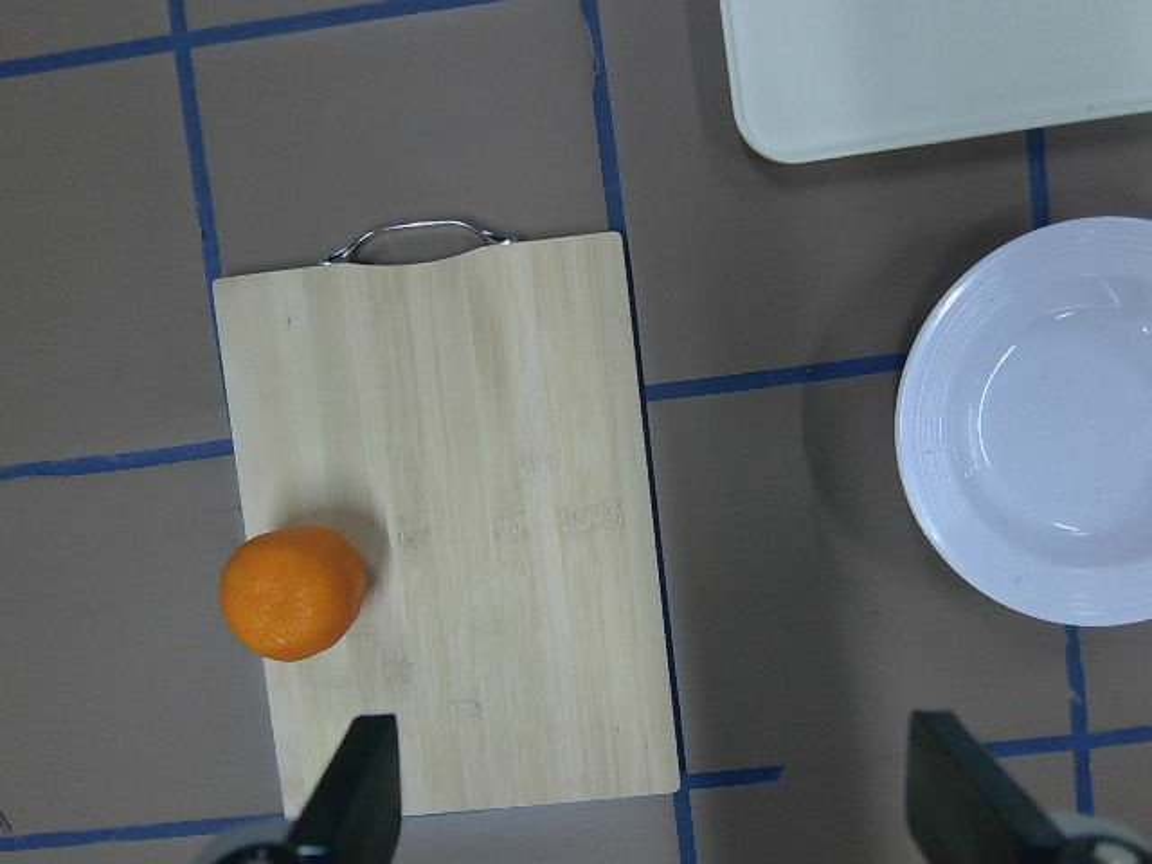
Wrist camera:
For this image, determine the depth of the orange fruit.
43.6 cm

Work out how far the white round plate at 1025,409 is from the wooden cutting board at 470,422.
32.2 cm

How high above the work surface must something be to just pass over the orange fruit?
8.0 cm

